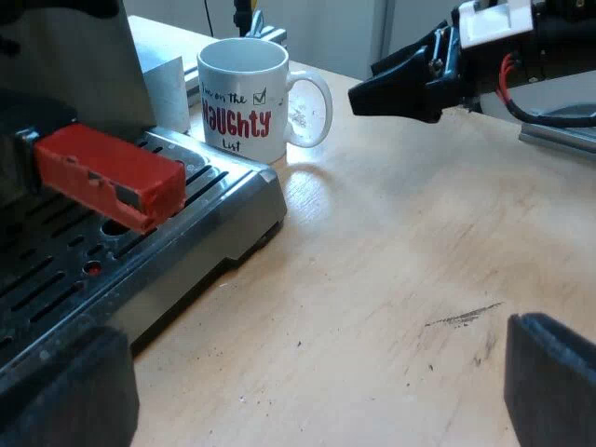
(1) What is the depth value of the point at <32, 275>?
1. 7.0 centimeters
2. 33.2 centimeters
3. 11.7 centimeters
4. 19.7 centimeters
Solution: 2. 33.2 centimeters
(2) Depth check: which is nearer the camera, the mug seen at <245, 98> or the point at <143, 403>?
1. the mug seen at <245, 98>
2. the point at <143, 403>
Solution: 2. the point at <143, 403>
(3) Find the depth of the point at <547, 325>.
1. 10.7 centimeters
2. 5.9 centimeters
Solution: 1. 10.7 centimeters
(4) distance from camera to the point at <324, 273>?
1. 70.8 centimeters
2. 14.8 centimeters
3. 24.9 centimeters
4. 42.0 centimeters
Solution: 4. 42.0 centimeters
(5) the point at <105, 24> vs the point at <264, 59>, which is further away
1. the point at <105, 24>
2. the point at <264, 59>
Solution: 2. the point at <264, 59>
